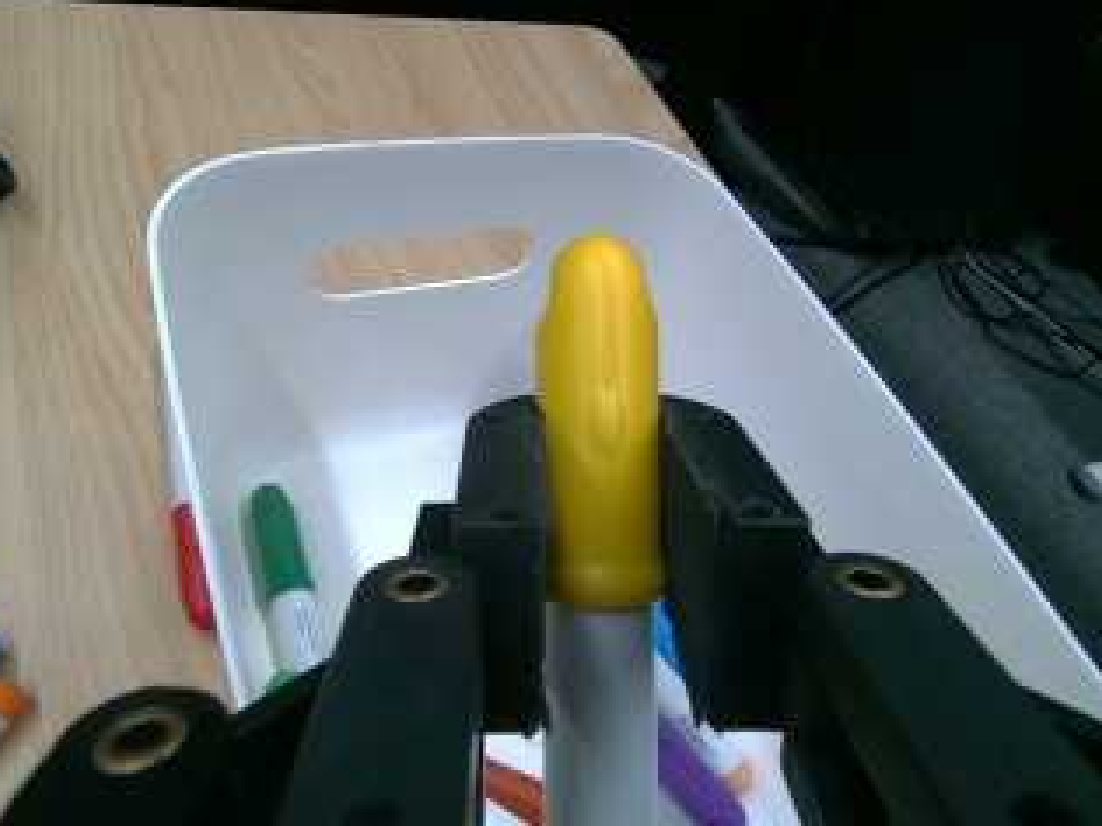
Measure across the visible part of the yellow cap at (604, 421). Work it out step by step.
True size ≈ 1.4 cm
Endpoints: (548, 423), (656, 420)
Apparent size = √((656 - 548)² + (423 - 420)²) = 108 px
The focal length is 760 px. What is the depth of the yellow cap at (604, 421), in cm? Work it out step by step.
Distance = focal length · true size / apparent size = 760 · 1.4 / 108 = 9.9 cm
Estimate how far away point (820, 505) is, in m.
0.244
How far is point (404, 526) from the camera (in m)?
0.310
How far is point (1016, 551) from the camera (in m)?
1.270
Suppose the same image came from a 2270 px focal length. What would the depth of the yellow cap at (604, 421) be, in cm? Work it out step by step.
Distance = focal length · true size / apparent size = 2270 · 1.4 / 108 = 29.4 cm
